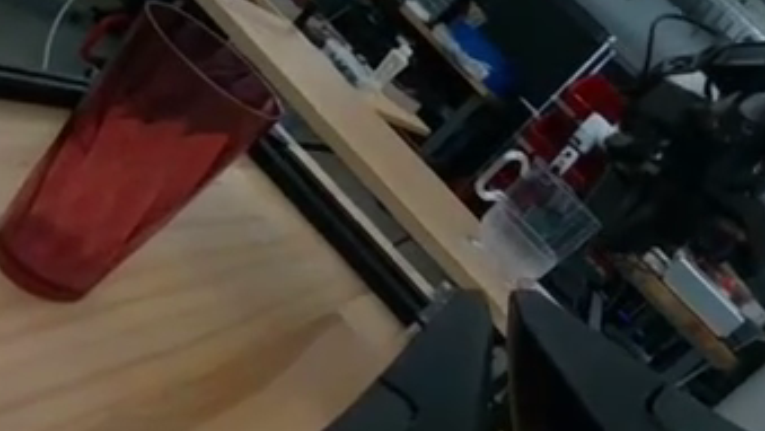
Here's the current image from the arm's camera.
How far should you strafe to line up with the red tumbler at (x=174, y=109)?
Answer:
Around 14.0 centimetres to the left.
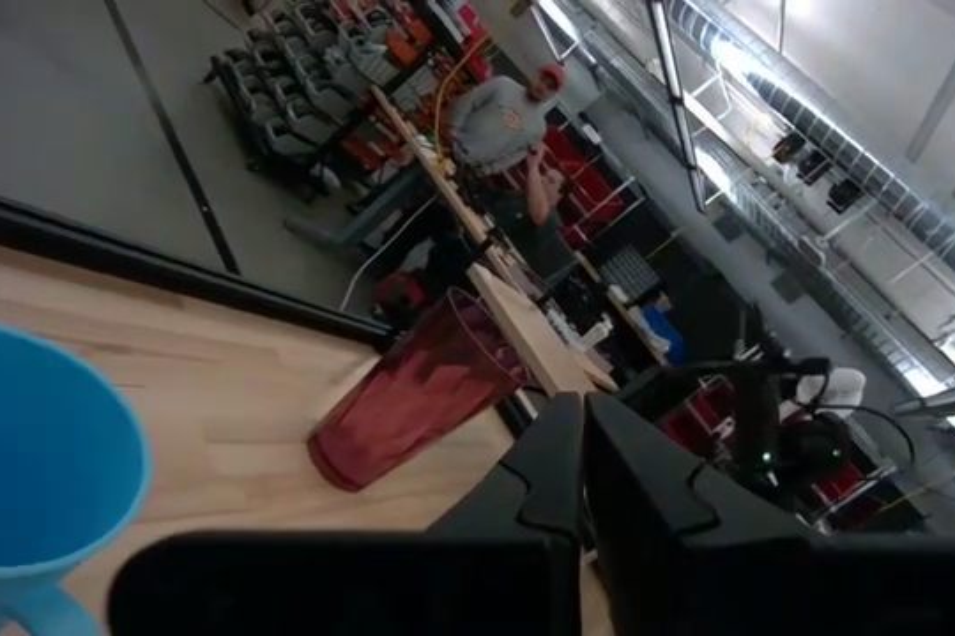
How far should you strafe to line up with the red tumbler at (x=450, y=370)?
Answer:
Around 6.7 centimetres to the left.
